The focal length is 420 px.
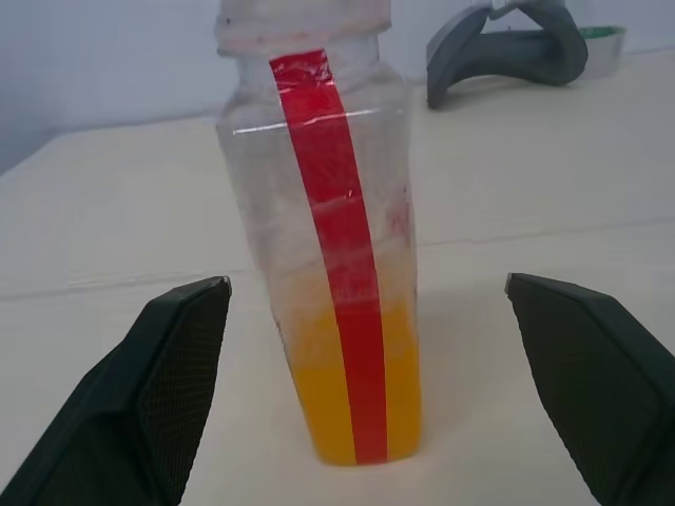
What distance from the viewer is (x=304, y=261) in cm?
10.6

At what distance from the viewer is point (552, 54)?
0.451 meters

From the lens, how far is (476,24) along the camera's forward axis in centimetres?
44.0

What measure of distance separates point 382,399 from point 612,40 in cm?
51.8

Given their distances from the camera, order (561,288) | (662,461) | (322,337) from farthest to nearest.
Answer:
(322,337)
(561,288)
(662,461)

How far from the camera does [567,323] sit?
0.078 m

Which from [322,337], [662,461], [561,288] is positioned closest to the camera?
[662,461]

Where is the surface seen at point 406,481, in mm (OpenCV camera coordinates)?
(24, 79, 145)

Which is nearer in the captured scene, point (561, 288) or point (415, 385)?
point (561, 288)

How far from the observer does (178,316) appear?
2.88 inches

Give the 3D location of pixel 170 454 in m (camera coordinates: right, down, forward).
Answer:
(-0.027, 0.032, 0.066)

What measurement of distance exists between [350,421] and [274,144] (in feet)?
0.307

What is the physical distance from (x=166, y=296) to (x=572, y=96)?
47.6 centimetres

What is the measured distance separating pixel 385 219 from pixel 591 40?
1.646 feet

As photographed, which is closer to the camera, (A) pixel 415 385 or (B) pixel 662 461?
(B) pixel 662 461

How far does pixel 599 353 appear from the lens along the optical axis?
0.069 meters

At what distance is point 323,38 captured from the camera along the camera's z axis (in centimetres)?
9.4

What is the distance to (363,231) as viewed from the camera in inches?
3.98

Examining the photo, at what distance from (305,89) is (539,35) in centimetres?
47.3

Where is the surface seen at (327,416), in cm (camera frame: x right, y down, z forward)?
(-0.3, 5.4, 13.8)

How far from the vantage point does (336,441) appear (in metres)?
0.144
